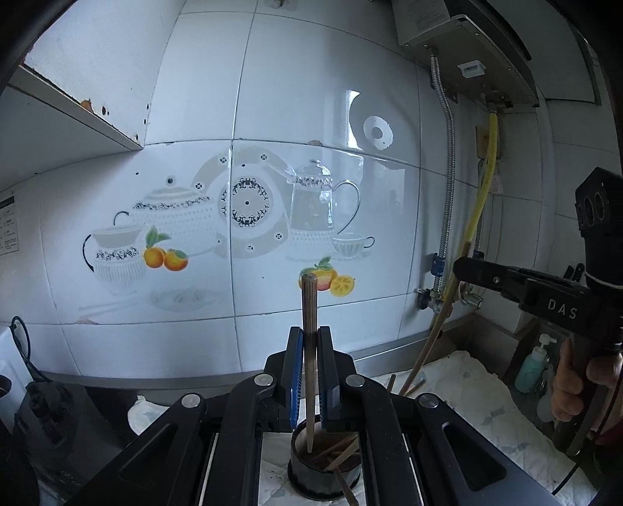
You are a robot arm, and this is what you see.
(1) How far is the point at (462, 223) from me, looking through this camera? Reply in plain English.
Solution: That's 47.9 cm.
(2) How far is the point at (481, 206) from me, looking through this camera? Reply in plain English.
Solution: That's 37.8 cm.
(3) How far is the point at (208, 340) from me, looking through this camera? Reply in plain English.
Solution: That's 33.4 cm.
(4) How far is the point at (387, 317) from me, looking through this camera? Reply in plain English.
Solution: That's 46.0 cm.
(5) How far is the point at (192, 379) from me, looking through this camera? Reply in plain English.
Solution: That's 33.3 cm.
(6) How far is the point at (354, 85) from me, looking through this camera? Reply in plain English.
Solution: That's 30.1 cm.
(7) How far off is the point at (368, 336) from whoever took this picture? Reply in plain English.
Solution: About 45.6 cm.
